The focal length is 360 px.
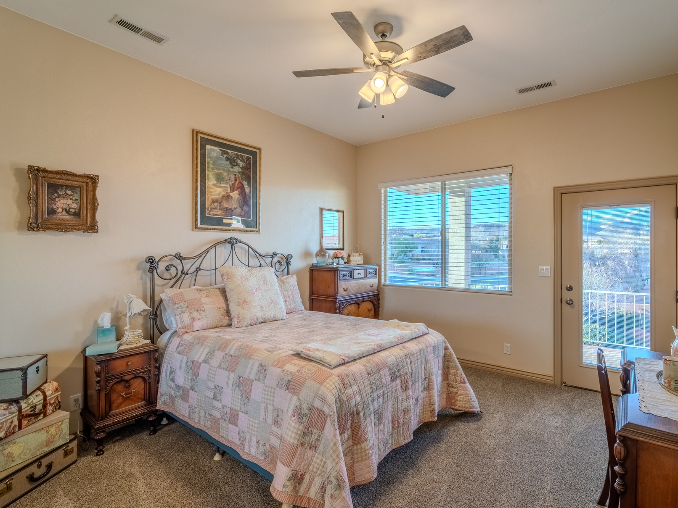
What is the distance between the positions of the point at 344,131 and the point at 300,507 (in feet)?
13.5

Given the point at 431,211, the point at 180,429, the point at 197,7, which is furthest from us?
the point at 431,211

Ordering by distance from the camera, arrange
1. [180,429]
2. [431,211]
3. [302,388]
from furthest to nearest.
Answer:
1. [431,211]
2. [180,429]
3. [302,388]

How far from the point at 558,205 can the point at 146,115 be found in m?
4.01

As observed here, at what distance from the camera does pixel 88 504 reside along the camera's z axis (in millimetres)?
2096

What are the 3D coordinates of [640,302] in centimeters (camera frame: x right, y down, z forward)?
(282, 46, 314)

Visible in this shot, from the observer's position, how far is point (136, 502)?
2097 millimetres

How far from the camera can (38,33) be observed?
267 cm

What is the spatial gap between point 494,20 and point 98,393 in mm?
3749

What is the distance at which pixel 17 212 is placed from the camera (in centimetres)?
257

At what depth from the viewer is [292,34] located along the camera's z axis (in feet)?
8.71

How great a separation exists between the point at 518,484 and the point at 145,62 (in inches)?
167

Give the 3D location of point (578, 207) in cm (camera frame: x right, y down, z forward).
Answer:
(245, -47, 346)

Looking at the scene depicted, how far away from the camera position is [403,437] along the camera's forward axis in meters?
2.32

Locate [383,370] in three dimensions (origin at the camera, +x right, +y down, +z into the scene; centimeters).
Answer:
(29, 73, 222)

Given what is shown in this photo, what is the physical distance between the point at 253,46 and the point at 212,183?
1349mm

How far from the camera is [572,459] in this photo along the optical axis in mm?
2306

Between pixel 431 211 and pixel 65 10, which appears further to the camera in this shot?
pixel 431 211

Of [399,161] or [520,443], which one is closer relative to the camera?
[520,443]

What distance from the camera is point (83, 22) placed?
267cm

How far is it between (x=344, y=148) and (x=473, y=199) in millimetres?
1994

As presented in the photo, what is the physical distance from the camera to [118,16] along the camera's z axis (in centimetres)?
257

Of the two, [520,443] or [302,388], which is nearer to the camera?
[302,388]
